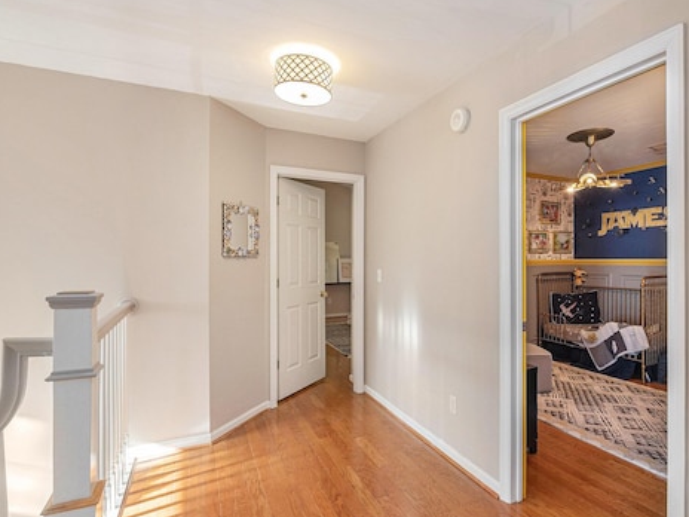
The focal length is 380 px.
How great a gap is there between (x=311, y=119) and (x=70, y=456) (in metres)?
2.68

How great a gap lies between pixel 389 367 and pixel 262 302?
49.5 inches

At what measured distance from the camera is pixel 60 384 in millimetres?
1320

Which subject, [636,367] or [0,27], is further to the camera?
[636,367]

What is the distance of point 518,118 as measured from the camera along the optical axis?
195 centimetres

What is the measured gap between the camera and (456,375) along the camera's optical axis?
239cm

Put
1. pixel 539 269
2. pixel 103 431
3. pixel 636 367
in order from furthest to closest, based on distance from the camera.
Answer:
1. pixel 539 269
2. pixel 636 367
3. pixel 103 431

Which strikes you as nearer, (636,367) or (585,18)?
(585,18)

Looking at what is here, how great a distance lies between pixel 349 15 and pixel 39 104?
2.11m

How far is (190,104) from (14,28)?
0.91 meters

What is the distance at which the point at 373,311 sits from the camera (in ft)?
11.9

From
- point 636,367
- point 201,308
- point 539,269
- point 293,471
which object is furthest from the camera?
point 539,269

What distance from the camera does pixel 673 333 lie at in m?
1.22

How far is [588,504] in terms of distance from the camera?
1.86 meters

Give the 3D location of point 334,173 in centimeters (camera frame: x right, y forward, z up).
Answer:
(-6, 368, 82)

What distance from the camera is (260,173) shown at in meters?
3.39

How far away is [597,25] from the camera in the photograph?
1.52 m

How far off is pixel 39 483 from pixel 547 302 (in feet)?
18.1

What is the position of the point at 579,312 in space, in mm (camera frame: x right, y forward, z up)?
(3281, 4834, -755)

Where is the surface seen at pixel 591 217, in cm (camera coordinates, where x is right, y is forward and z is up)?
(370, 519, 61)

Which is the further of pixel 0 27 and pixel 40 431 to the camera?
pixel 40 431

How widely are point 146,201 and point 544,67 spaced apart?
2618 mm

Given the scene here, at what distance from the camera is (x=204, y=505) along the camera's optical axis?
2.14 metres
